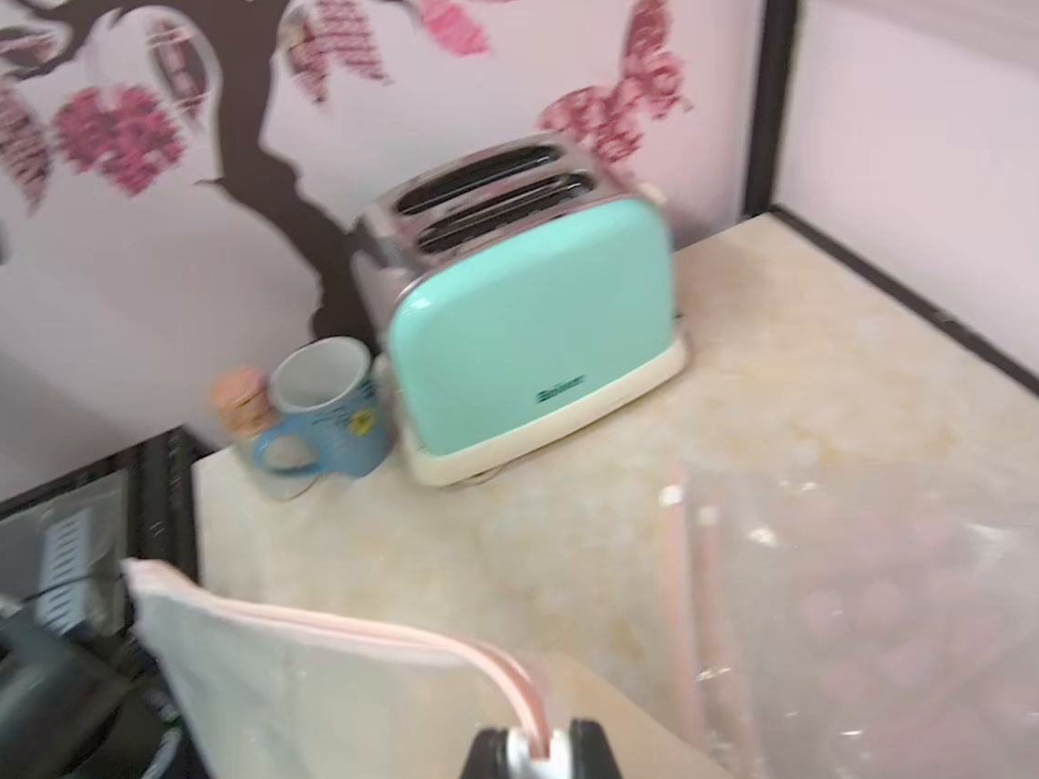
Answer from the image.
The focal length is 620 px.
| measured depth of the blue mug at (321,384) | 0.533 m. |
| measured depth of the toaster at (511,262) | 0.443 m. |
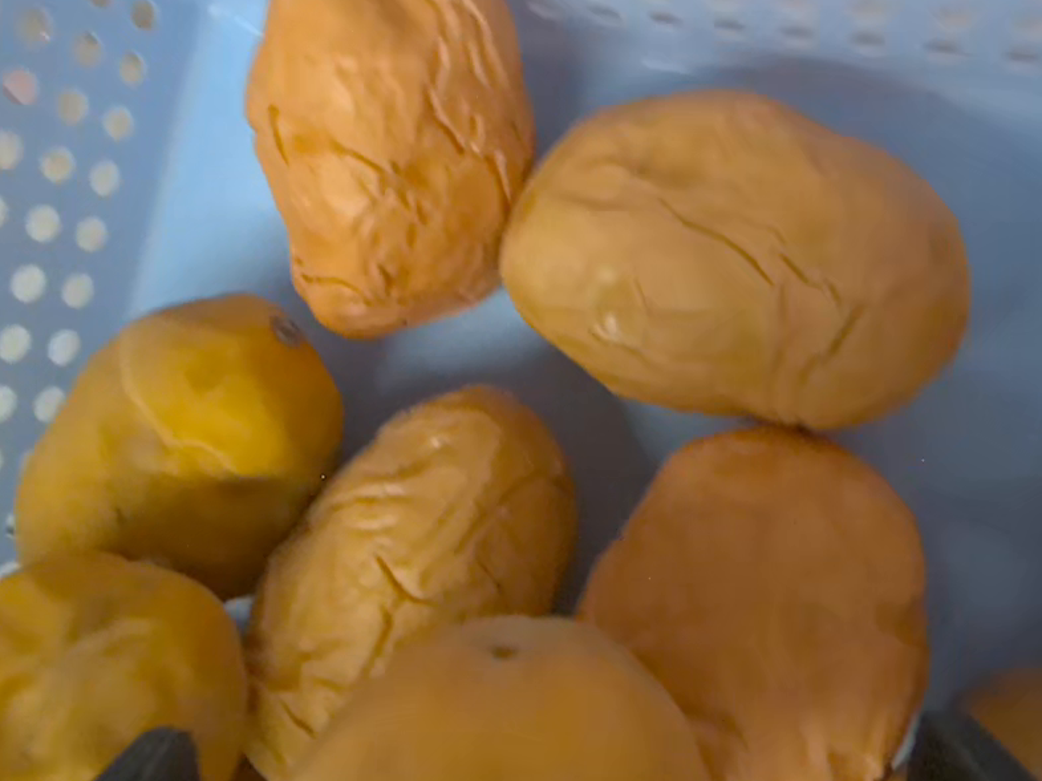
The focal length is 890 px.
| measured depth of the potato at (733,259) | 0.161 m. |
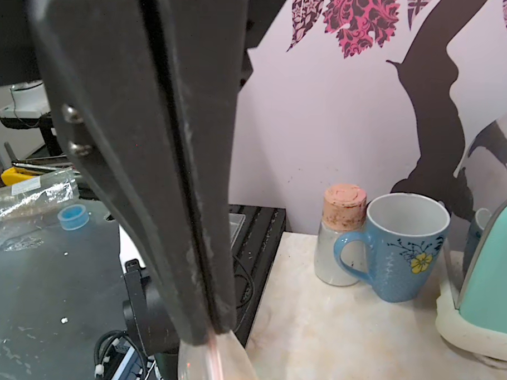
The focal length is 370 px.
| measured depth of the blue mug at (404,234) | 0.384 m. |
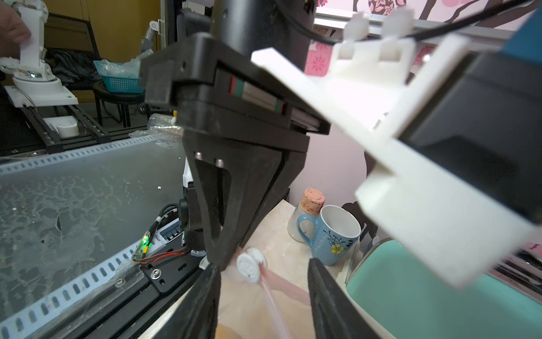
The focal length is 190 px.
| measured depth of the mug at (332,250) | 0.371 m. |
